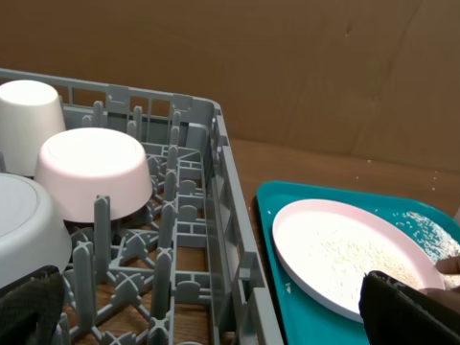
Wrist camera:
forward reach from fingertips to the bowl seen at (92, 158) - 7.7 in.
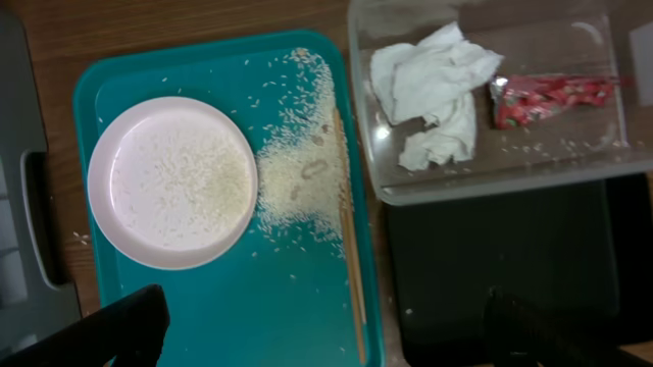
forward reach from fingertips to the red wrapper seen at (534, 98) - 11.0 in.
